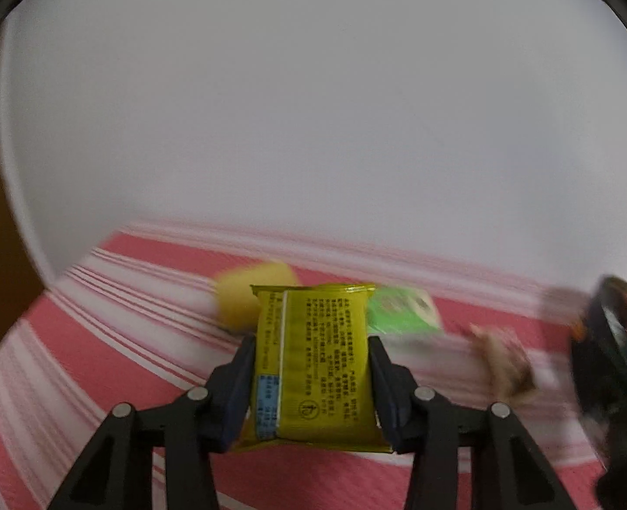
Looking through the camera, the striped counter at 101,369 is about 149 millimetres away.
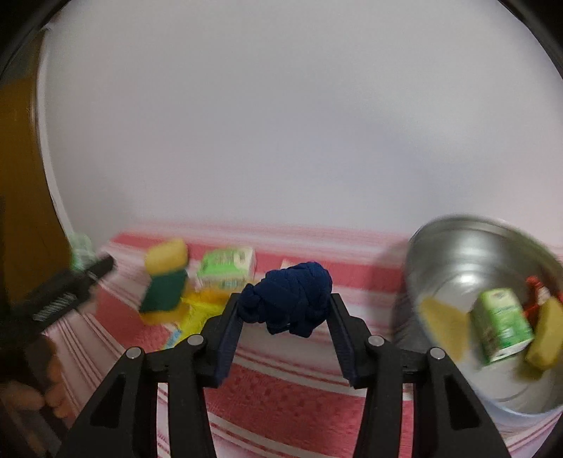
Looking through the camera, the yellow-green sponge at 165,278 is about 236 millimetres away.
